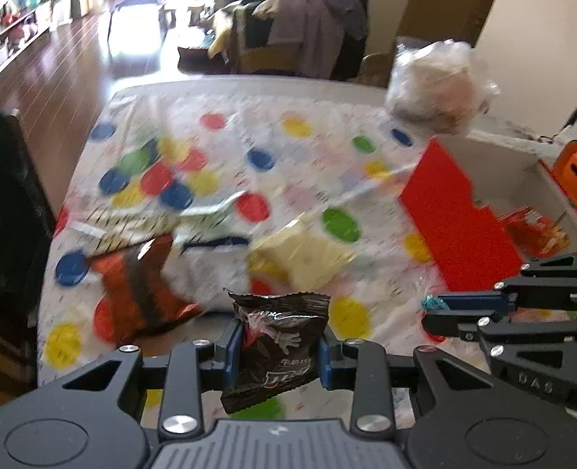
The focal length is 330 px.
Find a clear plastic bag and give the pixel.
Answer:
[439, 86]

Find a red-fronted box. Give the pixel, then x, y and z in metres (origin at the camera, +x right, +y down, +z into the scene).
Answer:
[458,223], at (0.188, -0.014, 0.330)

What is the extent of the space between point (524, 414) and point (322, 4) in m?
2.046

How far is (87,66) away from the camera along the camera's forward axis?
7.199 ft

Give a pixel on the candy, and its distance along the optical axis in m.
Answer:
(430, 303), 0.204 m

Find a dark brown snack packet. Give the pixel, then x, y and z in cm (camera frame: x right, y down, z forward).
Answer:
[277, 342], at (-0.4, 4.2, 12.4)

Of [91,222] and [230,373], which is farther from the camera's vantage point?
[91,222]

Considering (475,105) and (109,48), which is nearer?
(475,105)

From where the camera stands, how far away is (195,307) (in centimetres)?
25.3

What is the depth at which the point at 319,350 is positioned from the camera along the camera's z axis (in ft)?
0.400

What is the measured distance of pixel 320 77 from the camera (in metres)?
1.864

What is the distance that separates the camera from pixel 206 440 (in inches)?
2.09

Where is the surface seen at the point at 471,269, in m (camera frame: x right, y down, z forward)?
(0.196, 0.036, 0.313)

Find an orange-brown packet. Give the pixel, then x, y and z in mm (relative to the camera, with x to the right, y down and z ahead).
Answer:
[135, 290], at (-114, 41, 227)

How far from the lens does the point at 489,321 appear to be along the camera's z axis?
15.7 centimetres

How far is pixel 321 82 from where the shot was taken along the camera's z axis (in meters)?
0.641

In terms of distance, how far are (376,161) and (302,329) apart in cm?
40.5

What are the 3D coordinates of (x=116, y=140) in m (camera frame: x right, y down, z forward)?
(-0.239, -0.134, 0.405)

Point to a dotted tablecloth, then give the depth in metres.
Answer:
(281, 153), 0.445 metres

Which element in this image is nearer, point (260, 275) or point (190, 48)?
point (260, 275)

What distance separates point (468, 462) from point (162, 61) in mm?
2944

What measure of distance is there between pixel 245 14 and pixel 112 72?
1287mm

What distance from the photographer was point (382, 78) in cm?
88.0
